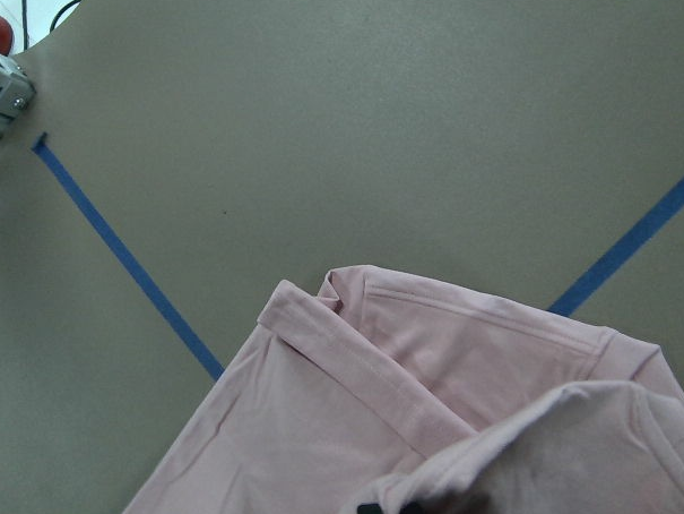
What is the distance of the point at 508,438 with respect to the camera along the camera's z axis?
22.1 cm

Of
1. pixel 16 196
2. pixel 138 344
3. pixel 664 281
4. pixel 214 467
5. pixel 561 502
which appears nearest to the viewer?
pixel 561 502

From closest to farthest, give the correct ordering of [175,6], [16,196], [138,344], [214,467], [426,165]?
[426,165] < [214,467] < [138,344] < [175,6] < [16,196]

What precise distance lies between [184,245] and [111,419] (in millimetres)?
127

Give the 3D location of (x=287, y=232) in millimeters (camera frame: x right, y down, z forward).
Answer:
(-34, -15, 326)

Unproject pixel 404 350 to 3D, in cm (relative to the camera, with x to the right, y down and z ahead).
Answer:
(3.5, 5.3, 29.6)

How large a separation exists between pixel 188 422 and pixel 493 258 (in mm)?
214

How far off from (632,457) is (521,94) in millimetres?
192

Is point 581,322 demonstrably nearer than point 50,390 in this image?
Yes

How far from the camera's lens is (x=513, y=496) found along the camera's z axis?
0.226 m

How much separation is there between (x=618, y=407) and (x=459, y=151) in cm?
15.3

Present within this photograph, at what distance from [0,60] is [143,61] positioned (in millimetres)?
106

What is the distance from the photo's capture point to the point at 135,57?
1.250ft

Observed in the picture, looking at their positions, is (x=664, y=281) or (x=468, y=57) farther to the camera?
(x=468, y=57)

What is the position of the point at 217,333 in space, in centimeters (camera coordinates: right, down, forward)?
(-7.9, 4.9, 33.5)

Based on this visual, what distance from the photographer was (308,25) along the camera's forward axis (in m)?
0.340

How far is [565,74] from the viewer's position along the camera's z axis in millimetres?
286

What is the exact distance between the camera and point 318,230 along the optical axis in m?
0.320

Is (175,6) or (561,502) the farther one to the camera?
(175,6)

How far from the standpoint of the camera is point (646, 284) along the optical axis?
261mm

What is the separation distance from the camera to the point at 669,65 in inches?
10.64

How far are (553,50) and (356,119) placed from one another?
4.61 inches

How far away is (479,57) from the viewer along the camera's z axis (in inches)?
11.89
